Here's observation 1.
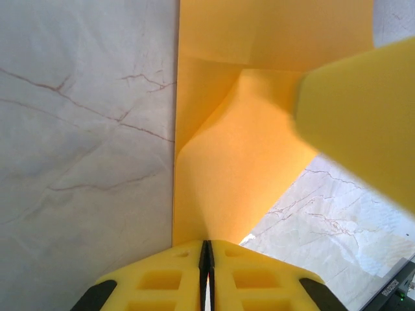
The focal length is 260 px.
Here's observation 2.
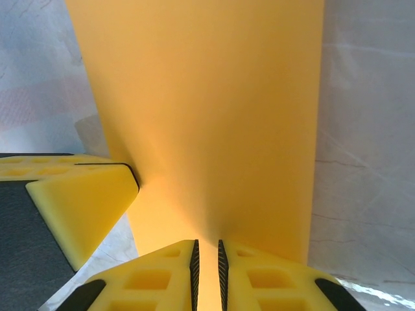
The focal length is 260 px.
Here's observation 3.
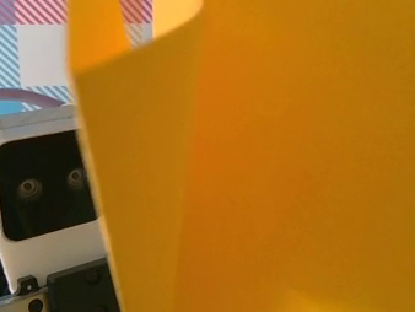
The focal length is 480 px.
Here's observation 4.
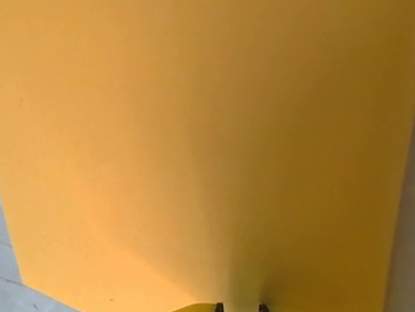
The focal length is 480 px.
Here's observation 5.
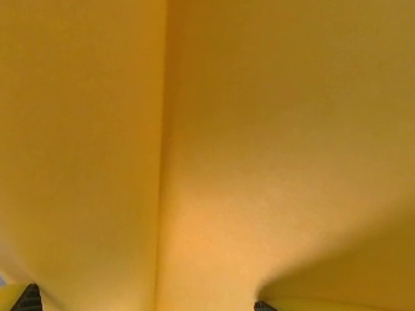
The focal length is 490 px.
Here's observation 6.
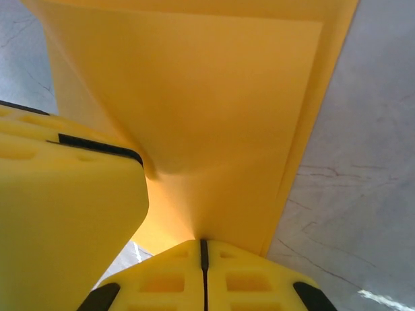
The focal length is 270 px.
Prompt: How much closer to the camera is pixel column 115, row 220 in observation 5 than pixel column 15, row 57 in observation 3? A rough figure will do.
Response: 528mm

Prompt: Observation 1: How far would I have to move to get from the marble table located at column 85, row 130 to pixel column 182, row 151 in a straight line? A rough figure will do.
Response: 27mm

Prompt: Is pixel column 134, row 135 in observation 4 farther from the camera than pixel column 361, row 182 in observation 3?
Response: no

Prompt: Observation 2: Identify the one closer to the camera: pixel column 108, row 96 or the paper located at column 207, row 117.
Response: the paper located at column 207, row 117

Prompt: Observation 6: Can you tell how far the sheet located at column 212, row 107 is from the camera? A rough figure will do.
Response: 66mm

